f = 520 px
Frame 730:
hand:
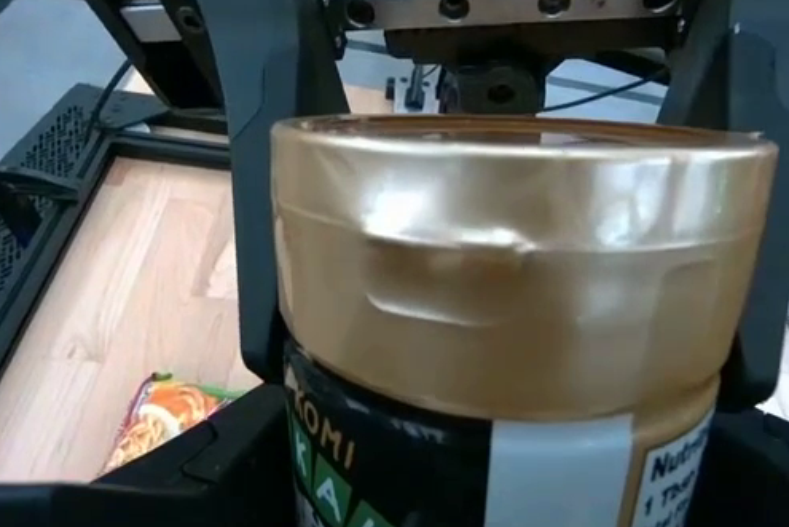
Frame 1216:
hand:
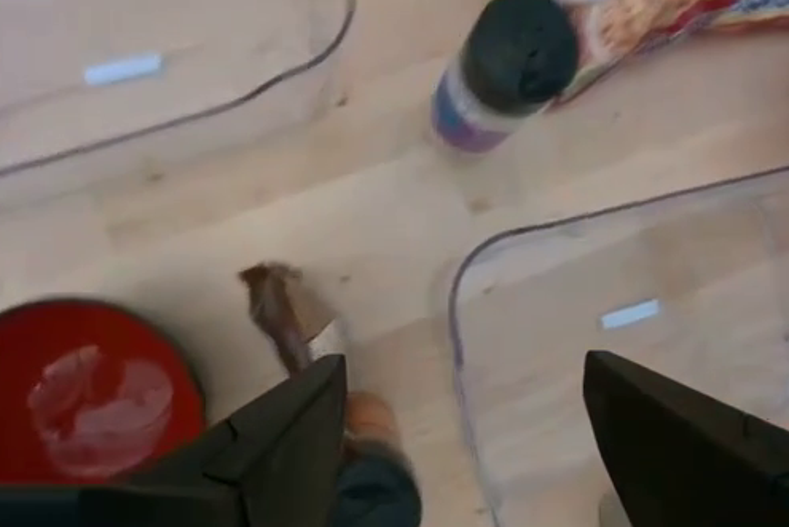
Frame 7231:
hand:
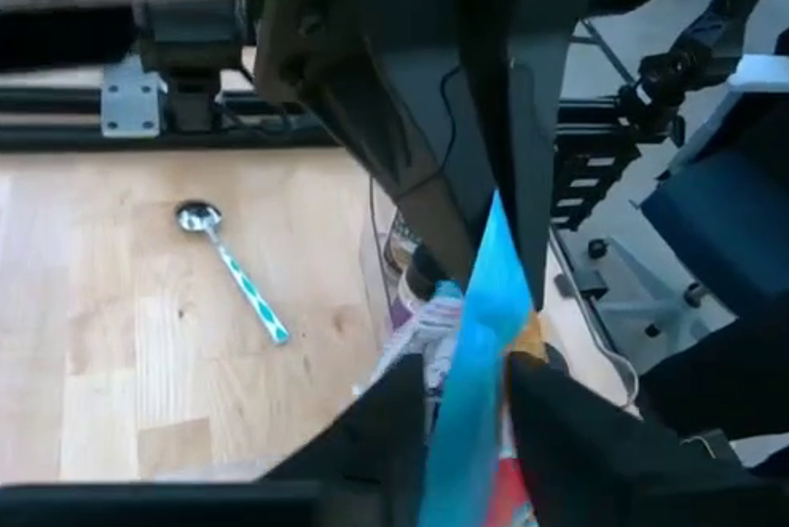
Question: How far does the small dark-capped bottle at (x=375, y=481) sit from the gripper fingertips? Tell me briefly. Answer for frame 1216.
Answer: Roughly 11.4 centimeters.

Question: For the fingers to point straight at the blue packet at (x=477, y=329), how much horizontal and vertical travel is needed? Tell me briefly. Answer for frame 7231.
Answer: The move is 0.3 centimeters to the right and 1.0 centimeters up.

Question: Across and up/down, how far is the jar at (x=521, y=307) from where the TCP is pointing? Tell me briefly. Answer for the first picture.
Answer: Move 0.0 centimeters to the right and 3.6 centimeters up to align with the jar at (x=521, y=307).

